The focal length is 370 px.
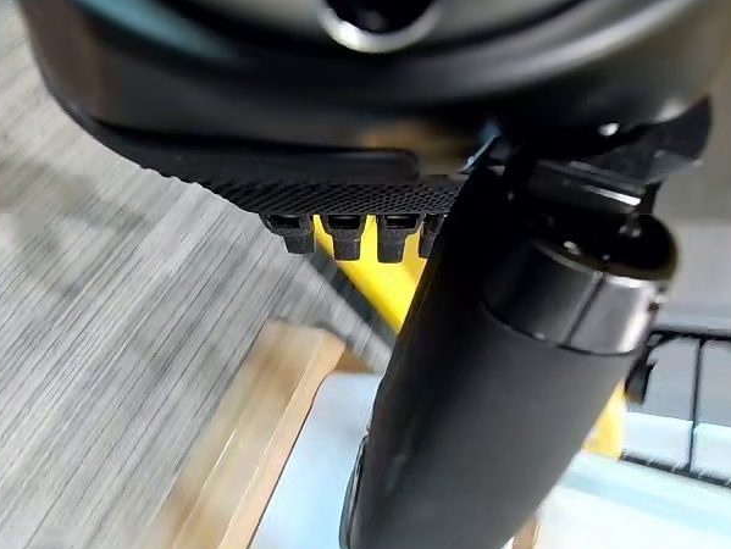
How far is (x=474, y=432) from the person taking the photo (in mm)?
59

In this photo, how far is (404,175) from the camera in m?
0.062

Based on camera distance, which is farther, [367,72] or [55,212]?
[55,212]

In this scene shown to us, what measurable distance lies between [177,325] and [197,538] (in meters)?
0.339

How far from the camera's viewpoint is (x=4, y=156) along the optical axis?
1.653ft

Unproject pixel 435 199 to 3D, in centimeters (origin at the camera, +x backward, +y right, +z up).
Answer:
(-8.6, 1.6, 1.7)

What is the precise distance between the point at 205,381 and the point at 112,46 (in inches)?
29.93

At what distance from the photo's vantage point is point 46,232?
541 millimetres

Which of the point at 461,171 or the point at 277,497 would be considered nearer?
the point at 461,171

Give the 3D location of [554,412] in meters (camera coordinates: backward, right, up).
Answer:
(-0.055, 0.029, -0.021)

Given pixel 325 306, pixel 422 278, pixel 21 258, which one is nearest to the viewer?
pixel 422 278

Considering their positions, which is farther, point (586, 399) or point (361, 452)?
point (361, 452)

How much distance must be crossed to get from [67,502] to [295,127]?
792 mm

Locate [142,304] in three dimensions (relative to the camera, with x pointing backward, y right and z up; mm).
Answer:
(-628, -374, -51)

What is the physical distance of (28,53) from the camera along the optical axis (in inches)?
20.00

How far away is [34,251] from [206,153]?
64.9 centimetres

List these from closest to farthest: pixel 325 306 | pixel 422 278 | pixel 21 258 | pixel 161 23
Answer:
pixel 161 23 → pixel 422 278 → pixel 21 258 → pixel 325 306

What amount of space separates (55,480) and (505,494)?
0.758m

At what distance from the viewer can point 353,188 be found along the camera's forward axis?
0.077 metres

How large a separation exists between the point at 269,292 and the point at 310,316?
0.130 m

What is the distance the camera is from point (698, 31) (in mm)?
40

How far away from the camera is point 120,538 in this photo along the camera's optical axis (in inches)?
24.84

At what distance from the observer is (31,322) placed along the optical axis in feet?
1.758
